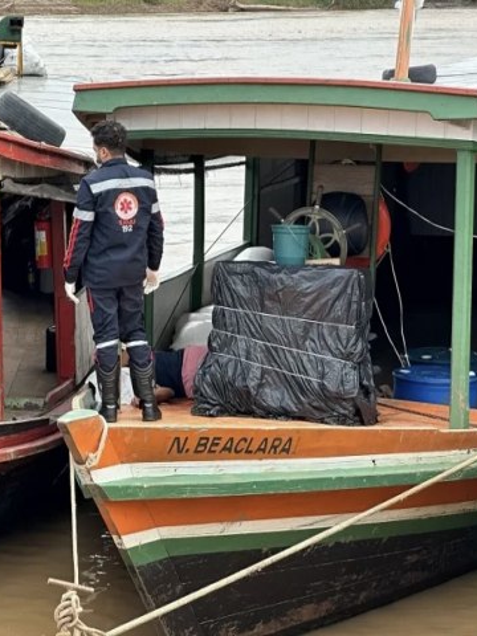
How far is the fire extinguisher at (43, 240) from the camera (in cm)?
859.4
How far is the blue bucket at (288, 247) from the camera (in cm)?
694.5
